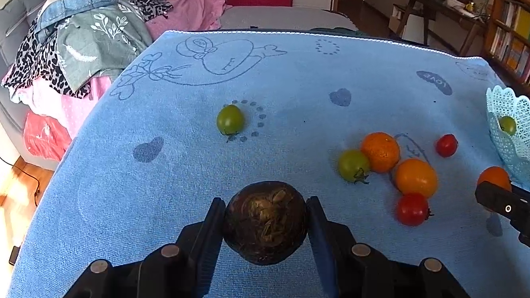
From this vantage point, how far off is the blue towel at x=188, y=181?
A) 20.9cm B) 4.4cm C) 7.4cm D) 12.5cm
=> A)
In the real world, how wide is the dark brown round fruit at x=265, y=222?
A) 2.5cm B) 5.8cm C) 3.8cm
=> C)
Estimate how far from the lens the desk at x=442, y=7 is.
A) 288.6cm B) 138.0cm
=> B)
